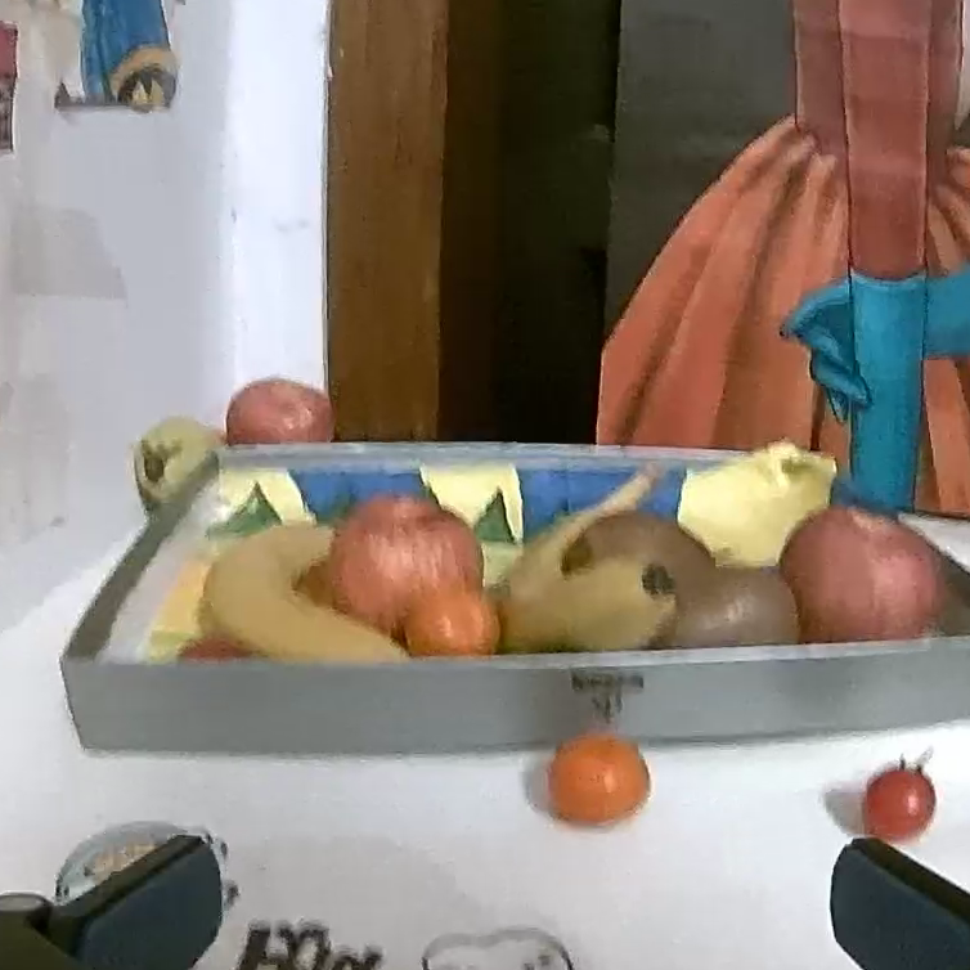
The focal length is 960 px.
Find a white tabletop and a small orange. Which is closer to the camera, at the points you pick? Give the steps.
White tabletop: at (712, 920), depth ≈ 25.3 cm
Small orange: at (598, 778), depth ≈ 28.3 cm
Comparison: 25.3 < 28.3
Closer: white tabletop
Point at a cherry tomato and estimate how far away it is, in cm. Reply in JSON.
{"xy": [898, 800], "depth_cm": 27.8}
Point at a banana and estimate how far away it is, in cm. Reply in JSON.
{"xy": [281, 611], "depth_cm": 34.9}
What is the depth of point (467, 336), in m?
0.696
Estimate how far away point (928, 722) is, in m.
0.335
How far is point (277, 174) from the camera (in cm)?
57.4
